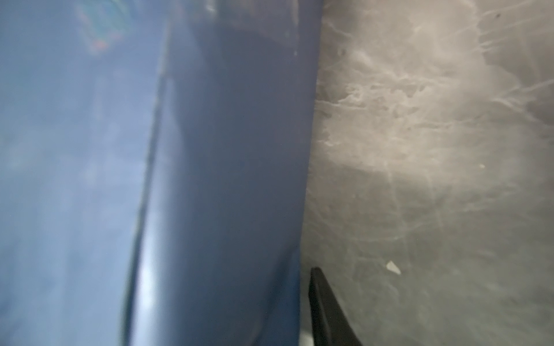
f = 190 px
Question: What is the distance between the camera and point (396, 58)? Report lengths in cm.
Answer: The camera depth at point (396, 58) is 8.7 cm.

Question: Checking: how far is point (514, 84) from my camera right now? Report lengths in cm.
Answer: The depth of point (514, 84) is 7.4 cm.

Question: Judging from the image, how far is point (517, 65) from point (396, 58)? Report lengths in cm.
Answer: Going straight from point (517, 65) to point (396, 58) covers 4.3 cm.

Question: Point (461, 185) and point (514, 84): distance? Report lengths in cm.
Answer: Measured in 3D, the distance from point (461, 185) to point (514, 84) is 4.1 cm.

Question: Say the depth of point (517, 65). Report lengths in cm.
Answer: In camera coordinates, point (517, 65) has a depth of 7.4 cm.

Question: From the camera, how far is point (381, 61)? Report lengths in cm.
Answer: Point (381, 61) lies at roughly 8.8 cm from the camera.

